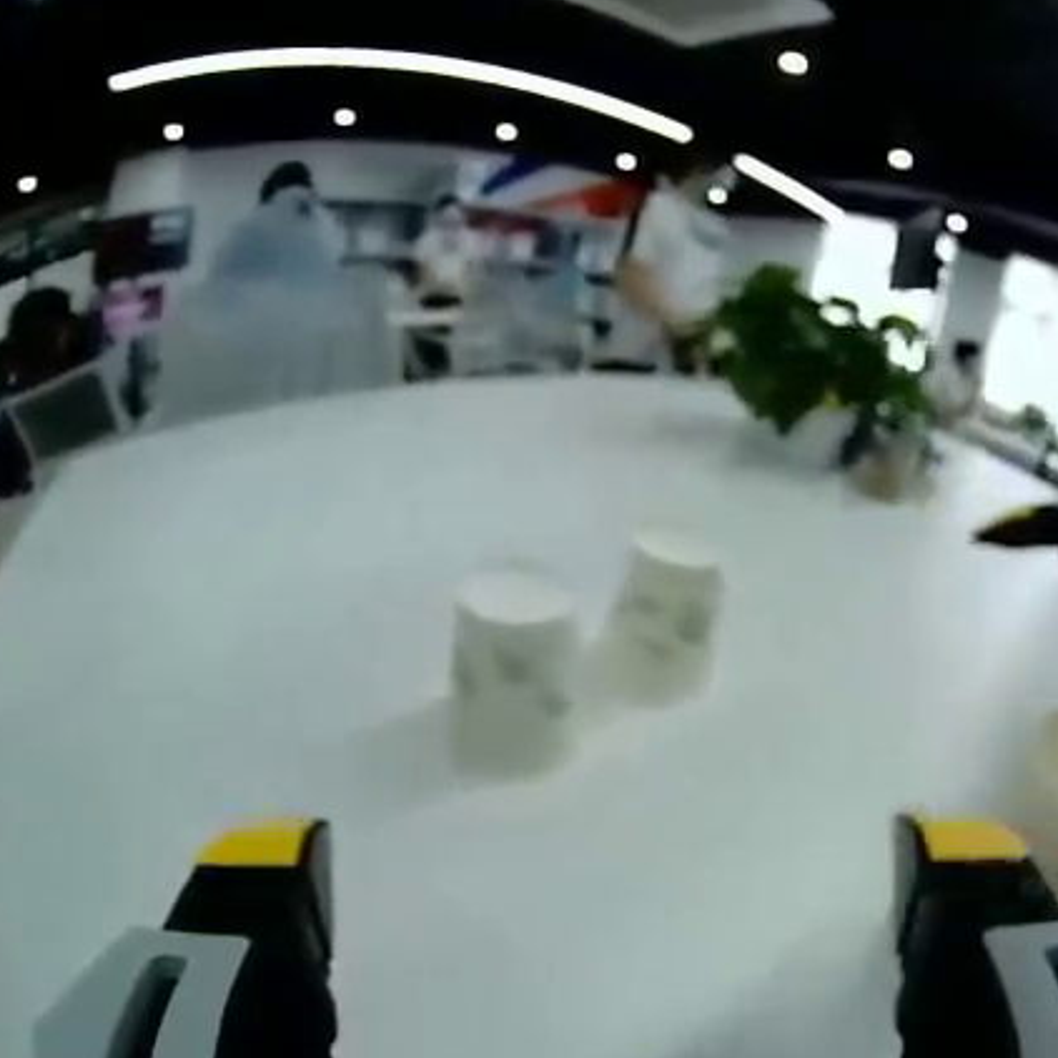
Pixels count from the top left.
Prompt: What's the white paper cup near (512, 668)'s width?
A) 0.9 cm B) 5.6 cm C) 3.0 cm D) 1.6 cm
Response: B

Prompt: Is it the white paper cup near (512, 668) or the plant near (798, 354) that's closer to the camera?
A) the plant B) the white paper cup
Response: B

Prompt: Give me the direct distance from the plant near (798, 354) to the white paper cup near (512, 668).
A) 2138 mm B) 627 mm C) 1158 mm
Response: B

